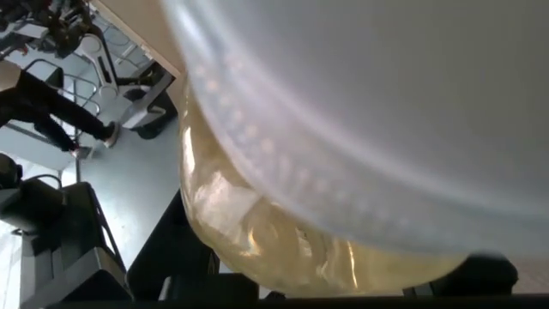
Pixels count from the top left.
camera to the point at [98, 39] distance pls 5.7ft
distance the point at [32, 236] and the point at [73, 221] 0.2ft
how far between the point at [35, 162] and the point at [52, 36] 5.7ft
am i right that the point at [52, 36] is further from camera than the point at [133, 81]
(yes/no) no
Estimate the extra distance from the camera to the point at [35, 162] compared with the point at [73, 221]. 7.2ft
